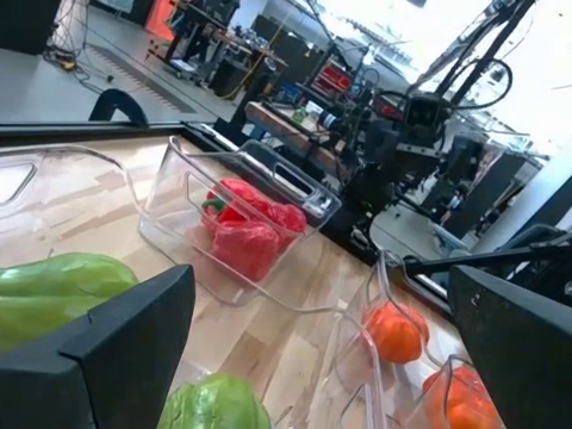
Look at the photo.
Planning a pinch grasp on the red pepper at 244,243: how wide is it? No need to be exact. 3 inches
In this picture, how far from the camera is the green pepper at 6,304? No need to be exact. 8 inches
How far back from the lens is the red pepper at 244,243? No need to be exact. 17 inches
